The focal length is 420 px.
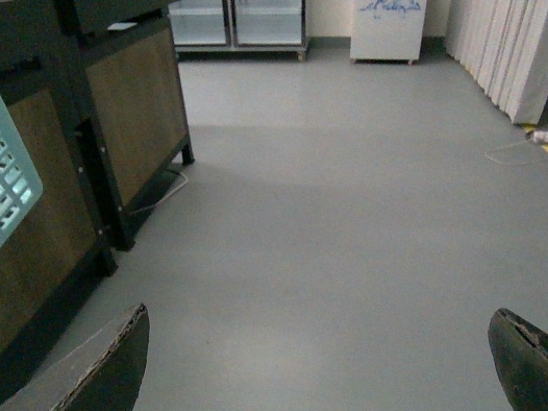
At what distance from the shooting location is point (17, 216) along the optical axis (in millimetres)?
435

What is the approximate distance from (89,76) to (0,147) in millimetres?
740

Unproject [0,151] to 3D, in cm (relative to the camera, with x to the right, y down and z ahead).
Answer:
(-24.5, -4.8, 37.7)

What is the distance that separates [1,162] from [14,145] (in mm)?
21

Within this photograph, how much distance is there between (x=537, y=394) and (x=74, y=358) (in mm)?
91

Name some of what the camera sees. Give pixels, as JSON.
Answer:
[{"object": "white curtain", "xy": [514, 34]}, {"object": "white appliance", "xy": [389, 15]}]

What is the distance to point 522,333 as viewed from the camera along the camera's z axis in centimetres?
8.5

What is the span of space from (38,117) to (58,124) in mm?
68

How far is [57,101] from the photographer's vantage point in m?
0.932

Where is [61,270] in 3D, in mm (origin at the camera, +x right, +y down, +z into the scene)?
(-484, 149, 947)

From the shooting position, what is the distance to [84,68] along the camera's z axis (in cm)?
102.8

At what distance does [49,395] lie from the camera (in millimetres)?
67

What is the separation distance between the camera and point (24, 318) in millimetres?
831

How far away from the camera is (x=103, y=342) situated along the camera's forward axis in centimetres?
8.1

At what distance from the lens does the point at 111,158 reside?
44.78 inches
